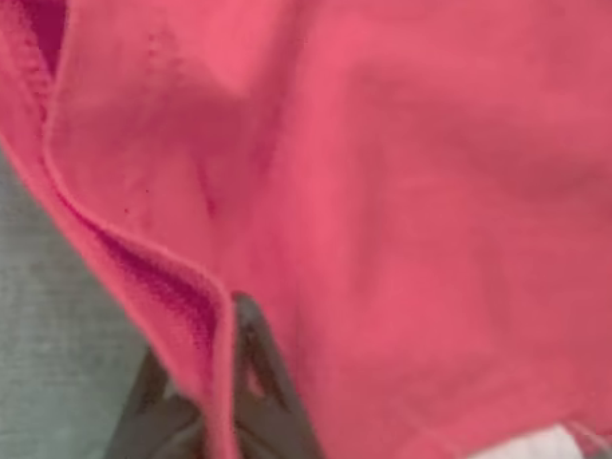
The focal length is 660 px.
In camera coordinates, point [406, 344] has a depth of 12 centimetres.
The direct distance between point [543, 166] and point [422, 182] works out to 3 centimetres.
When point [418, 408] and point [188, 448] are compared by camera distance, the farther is point [418, 408].
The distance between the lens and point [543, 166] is 15 centimetres.
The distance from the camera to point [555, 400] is 14 centimetres.
